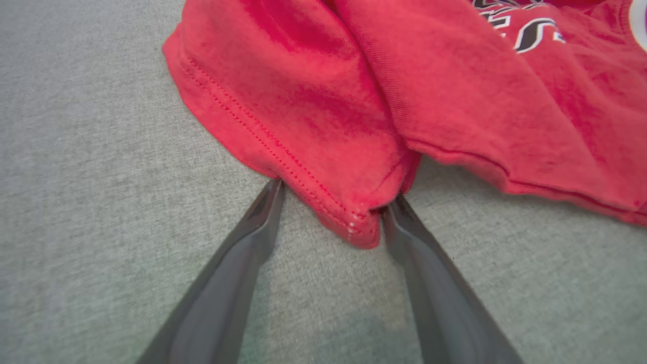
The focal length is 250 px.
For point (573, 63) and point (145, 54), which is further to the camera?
point (145, 54)

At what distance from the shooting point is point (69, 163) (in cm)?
9.7

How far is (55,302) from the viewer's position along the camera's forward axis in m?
0.07

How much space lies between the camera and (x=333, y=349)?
74 millimetres

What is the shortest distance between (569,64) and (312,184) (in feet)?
0.43

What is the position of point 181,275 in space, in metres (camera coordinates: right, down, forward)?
(-0.047, 0.034, 0.080)

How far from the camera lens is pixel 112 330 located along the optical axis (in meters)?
0.07

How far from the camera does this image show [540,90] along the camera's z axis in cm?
8.3

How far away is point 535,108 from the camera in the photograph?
8.2 cm

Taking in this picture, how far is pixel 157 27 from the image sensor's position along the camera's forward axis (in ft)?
0.48

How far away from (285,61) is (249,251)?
0.07 meters

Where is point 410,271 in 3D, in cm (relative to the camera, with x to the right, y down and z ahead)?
(2.6, 2.9, 7.3)

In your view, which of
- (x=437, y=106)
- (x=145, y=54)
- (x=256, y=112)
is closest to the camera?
(x=437, y=106)

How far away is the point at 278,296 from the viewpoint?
79mm

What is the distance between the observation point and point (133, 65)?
12.8 cm

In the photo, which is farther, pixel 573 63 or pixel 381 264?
pixel 573 63

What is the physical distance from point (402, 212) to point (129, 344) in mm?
95

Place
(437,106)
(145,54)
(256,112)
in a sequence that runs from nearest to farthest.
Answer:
(437,106), (256,112), (145,54)

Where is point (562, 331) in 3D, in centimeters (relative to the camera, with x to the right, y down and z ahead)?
(8.3, 5.5, 7.9)

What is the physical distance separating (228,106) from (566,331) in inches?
6.00

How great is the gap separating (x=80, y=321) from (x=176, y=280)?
0.03 m

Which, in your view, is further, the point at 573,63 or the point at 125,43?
the point at 125,43

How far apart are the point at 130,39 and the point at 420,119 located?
172mm
